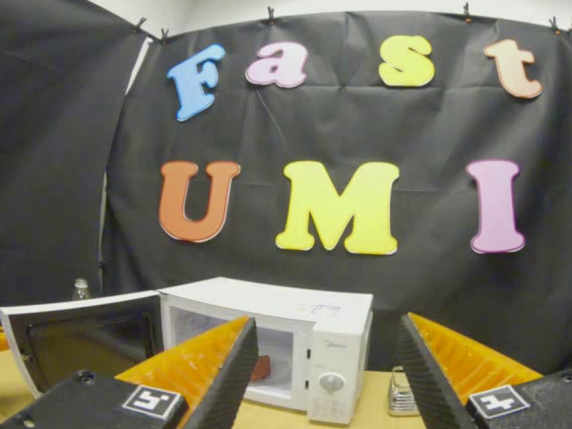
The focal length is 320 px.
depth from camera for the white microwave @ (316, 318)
51.5 cm.

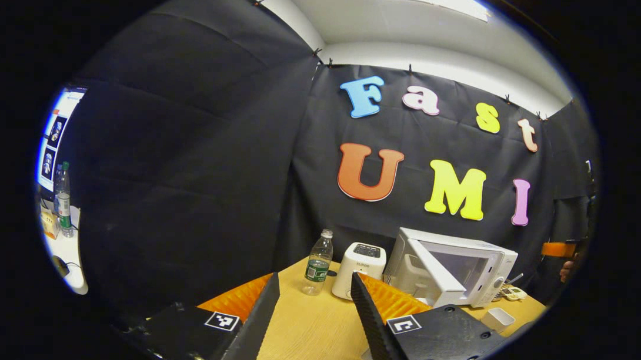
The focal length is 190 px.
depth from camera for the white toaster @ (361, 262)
40.7 cm.

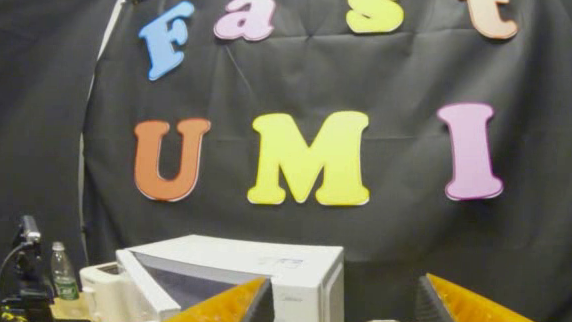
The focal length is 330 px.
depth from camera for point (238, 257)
62.6 cm.

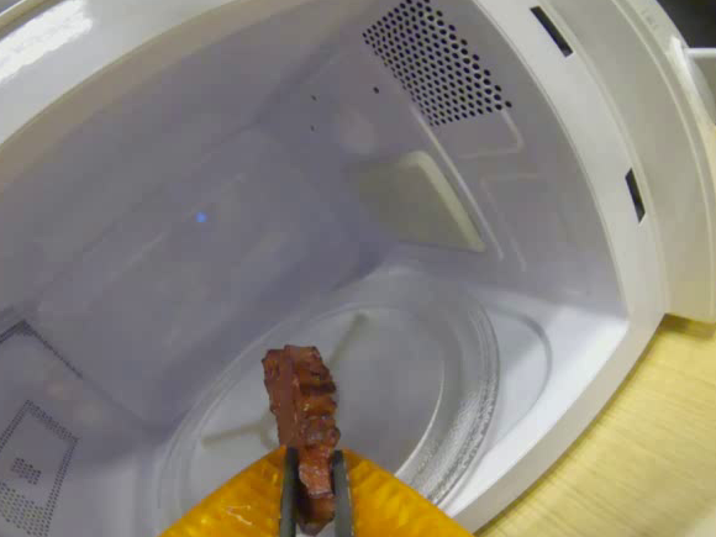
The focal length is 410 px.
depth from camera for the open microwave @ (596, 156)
12.0 cm.

